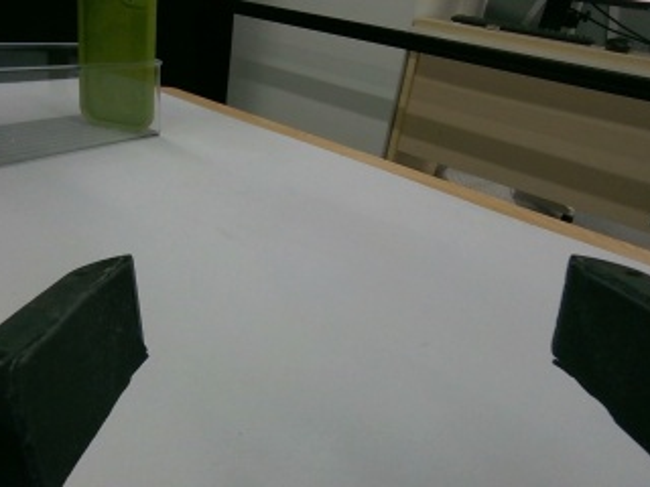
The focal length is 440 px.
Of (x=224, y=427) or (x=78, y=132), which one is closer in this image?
(x=224, y=427)

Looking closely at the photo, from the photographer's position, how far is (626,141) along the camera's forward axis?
120.3 centimetres

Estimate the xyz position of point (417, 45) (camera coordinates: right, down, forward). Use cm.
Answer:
(22.6, -48.7, 109.1)

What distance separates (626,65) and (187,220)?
1236 mm

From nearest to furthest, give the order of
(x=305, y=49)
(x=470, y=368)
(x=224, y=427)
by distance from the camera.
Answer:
(x=224, y=427) < (x=470, y=368) < (x=305, y=49)

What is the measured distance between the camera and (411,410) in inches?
7.77

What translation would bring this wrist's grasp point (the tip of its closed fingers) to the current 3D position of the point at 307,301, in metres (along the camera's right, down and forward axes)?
(-0.015, 0.027, 0.141)

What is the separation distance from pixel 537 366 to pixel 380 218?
0.17 metres

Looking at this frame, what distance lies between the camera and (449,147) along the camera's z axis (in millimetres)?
1469

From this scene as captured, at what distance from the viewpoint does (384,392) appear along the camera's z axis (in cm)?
20.4

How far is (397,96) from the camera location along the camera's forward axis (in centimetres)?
147.0

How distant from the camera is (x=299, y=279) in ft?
0.89

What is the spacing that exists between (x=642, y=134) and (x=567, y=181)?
210 mm

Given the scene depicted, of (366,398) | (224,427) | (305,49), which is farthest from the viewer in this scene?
(305,49)

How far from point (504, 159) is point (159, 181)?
1264mm

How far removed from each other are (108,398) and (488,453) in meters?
0.16

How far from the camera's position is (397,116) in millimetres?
1509

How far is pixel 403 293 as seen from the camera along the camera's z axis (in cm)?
27.5

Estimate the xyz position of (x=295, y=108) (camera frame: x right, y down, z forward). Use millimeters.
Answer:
(-115, -518, 1689)

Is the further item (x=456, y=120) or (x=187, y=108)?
(x=456, y=120)

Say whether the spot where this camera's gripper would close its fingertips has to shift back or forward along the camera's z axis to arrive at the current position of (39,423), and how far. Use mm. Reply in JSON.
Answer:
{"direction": "back", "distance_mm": 53}

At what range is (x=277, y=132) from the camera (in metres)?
0.55

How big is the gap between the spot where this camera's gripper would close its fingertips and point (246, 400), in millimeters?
104

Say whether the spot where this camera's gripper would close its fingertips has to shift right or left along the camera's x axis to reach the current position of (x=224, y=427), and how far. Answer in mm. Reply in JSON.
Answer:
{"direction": "left", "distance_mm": 45}

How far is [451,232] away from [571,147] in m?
1.13

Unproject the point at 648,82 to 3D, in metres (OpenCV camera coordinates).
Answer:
(0.630, -0.315, 0.879)

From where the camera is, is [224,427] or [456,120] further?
[456,120]
